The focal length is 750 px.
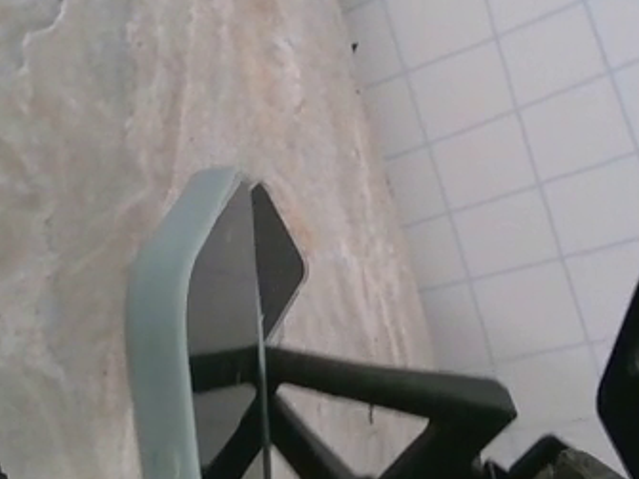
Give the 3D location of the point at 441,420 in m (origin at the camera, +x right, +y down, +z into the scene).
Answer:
(0.033, 0.050, 0.208)

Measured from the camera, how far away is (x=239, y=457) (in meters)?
0.166

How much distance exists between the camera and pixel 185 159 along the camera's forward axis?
43.1 cm

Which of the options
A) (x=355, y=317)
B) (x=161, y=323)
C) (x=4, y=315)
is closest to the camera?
(x=161, y=323)

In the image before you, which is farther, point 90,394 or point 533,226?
point 533,226

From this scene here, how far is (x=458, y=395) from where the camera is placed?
0.208m

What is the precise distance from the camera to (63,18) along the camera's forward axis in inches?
14.79

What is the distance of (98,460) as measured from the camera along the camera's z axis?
31.5 cm

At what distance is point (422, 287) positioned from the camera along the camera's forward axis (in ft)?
2.436

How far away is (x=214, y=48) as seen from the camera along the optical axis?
19.40 inches

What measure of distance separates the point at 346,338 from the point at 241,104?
0.586 ft

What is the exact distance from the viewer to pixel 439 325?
28.89 inches

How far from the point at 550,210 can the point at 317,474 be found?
1.708 feet

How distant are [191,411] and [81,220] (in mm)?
243

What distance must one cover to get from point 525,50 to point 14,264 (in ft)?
1.748

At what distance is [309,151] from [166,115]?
0.530 feet

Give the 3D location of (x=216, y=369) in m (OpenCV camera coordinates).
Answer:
(-0.020, 0.025, 0.144)

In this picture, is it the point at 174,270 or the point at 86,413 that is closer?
the point at 174,270

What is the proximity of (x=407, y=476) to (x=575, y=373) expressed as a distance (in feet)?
1.655

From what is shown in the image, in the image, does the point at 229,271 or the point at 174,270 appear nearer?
the point at 174,270

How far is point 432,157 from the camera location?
2.421 ft

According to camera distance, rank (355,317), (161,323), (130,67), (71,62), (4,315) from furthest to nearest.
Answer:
(355,317)
(130,67)
(71,62)
(4,315)
(161,323)

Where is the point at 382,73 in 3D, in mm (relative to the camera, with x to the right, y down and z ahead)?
(62, -167, 762)
